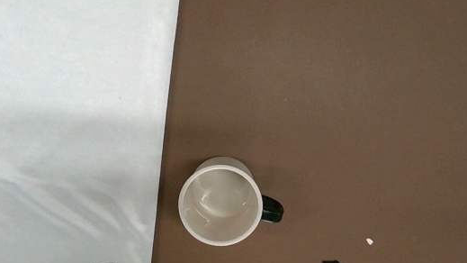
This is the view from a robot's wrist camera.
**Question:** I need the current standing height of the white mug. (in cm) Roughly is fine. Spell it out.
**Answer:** nine centimetres

